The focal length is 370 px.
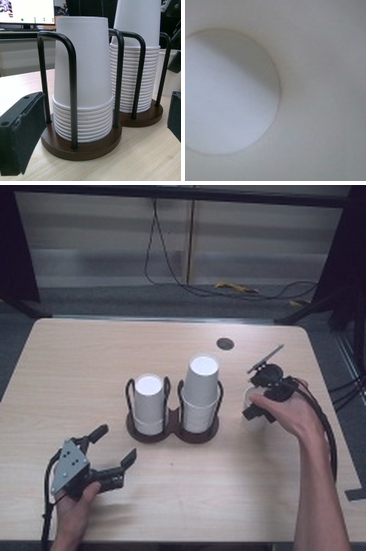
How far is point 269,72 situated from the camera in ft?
0.500

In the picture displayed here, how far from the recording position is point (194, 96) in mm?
151

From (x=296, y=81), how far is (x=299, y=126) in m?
0.016

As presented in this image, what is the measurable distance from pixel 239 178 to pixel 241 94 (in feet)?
0.180

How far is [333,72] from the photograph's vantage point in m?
0.098

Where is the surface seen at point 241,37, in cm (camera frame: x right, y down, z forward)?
(-1.4, -2.2, 14.8)

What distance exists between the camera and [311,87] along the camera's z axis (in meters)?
0.109

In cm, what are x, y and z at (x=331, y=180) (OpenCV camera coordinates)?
(1.3, 2.1, 9.2)

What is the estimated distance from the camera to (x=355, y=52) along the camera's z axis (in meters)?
0.089

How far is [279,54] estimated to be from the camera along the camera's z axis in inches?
4.88

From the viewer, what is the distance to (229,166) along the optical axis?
11.4cm

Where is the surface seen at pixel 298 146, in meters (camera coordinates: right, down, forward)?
(0.006, 0.015, 0.106)

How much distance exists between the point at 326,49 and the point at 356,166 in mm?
29

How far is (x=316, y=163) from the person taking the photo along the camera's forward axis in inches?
3.86

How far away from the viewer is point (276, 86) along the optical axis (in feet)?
0.503
